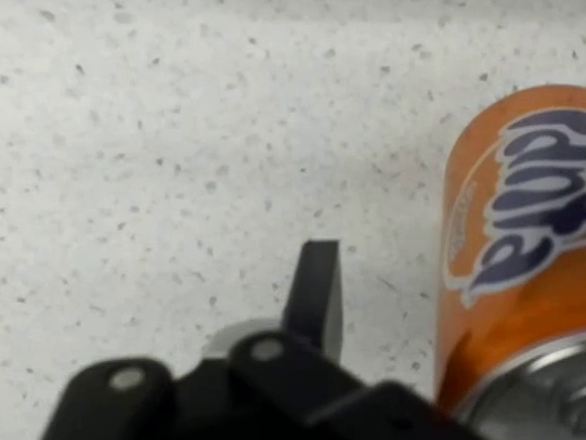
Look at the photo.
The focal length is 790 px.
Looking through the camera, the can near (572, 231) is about 13.1 cm away.
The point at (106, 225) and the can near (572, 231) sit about 14.3 cm from each other.
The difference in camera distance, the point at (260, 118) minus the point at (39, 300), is -4.2 cm.
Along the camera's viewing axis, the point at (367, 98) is 20.0 cm out.
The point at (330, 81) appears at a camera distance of 20.1 cm.
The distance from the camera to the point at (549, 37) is 18.4 cm.
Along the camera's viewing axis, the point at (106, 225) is 23.4 cm out.
